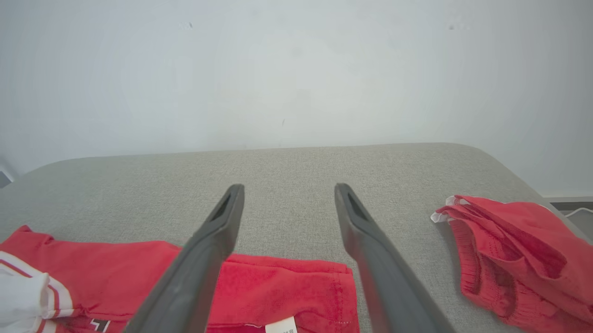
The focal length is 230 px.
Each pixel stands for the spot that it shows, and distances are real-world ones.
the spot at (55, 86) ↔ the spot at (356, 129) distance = 81 centimeters
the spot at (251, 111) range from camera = 58 centimeters
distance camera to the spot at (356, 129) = 59 centimeters
